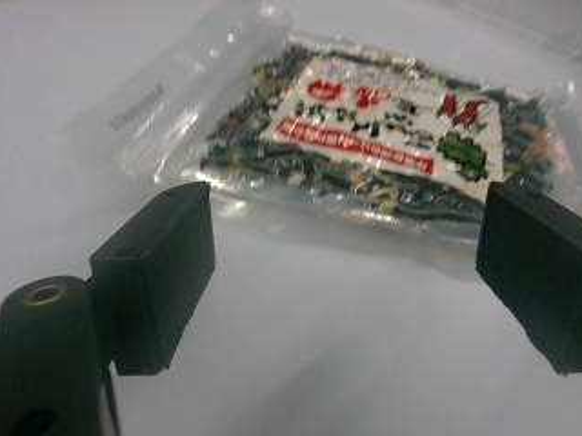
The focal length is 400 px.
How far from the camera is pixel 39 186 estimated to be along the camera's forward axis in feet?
0.61

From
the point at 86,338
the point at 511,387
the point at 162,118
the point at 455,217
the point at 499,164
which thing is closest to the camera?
the point at 86,338

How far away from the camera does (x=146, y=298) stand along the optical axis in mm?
72

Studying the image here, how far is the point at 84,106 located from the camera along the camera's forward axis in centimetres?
22.9

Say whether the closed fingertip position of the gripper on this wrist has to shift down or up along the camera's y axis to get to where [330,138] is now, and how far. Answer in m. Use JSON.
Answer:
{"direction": "up", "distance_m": 0.034}

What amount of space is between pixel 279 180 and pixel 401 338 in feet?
0.28

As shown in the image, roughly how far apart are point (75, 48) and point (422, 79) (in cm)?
23.1

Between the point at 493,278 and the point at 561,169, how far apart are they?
16.4cm

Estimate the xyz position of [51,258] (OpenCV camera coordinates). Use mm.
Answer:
(-92, 16, 159)

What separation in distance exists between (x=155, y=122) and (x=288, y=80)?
0.256ft

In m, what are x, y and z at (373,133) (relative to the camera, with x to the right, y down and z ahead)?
(0.042, -0.043, 0.197)

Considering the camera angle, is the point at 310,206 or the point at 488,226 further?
the point at 310,206

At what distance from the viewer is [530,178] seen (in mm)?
189

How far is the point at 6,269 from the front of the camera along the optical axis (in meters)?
0.15

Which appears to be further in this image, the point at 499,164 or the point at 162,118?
the point at 162,118

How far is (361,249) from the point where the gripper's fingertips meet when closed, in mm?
67

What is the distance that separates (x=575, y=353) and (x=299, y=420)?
0.267 feet

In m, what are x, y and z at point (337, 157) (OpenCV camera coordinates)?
(0.022, -0.029, 0.185)

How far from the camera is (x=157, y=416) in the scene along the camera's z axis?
12.2cm

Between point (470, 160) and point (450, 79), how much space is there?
0.09 metres

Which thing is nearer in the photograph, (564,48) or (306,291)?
(306,291)

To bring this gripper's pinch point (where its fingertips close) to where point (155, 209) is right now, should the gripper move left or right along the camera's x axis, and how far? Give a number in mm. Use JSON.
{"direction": "left", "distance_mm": 43}

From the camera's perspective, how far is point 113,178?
7.51 inches

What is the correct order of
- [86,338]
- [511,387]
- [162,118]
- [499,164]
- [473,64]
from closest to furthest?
[86,338] < [511,387] < [499,164] < [162,118] < [473,64]

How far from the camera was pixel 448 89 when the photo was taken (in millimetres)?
237

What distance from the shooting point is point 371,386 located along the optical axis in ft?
0.42

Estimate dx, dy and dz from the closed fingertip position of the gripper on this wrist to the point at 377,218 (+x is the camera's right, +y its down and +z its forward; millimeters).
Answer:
(25, 5, 65)
